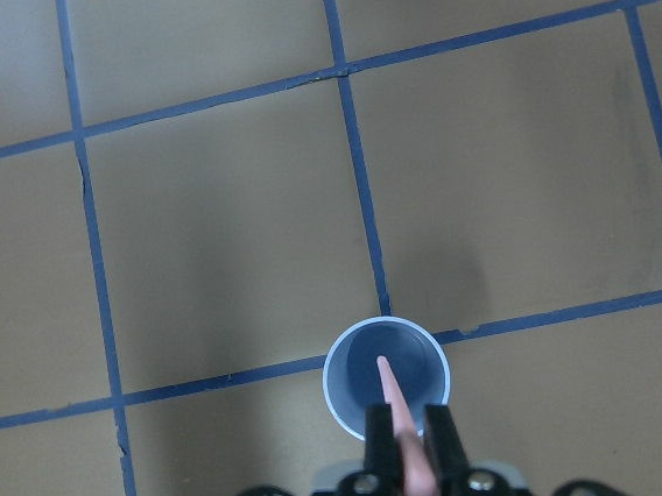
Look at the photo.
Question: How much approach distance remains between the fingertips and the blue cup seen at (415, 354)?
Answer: 0.242 meters

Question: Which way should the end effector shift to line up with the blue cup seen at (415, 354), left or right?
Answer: Right

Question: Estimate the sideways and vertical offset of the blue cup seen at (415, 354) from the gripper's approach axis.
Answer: 0.023 meters right, 0.048 meters down

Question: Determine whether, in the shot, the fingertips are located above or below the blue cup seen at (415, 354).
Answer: Below

